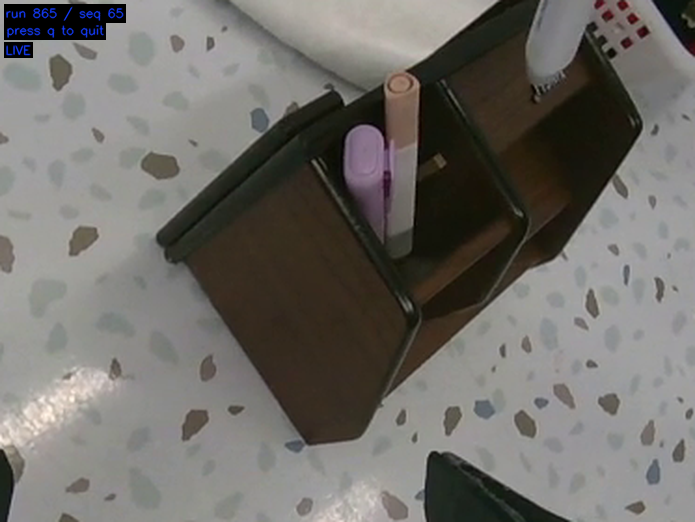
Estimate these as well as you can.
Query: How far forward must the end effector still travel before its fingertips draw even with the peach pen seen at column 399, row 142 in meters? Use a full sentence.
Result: Moving straight along its axis, the tool tip reaches the level of the peach pen seen at column 399, row 142 after 0.153 m.
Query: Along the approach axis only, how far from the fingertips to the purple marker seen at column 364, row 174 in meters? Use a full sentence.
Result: Only counting the approach direction, the purple marker seen at column 364, row 174 is forward of the fingertip plane by 0.132 m.
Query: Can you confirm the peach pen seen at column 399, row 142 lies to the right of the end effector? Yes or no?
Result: Yes
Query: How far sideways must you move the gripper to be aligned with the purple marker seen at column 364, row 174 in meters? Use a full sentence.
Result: The lateral move that lines the hand up with the purple marker seen at column 364, row 174 is 0.047 m to the right.
